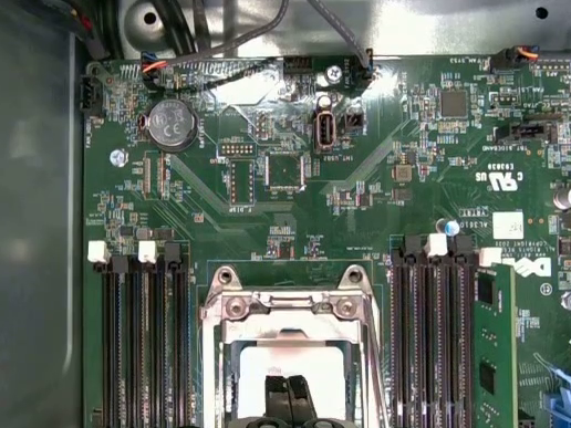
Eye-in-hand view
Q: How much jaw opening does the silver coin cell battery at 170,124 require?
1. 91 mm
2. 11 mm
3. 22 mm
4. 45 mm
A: 3
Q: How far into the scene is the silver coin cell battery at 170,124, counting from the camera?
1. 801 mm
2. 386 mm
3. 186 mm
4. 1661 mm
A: 3
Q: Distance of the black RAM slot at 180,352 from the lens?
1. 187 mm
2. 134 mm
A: 1
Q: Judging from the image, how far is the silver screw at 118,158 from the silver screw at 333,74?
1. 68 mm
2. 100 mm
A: 2
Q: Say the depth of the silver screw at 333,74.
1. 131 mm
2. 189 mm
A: 2
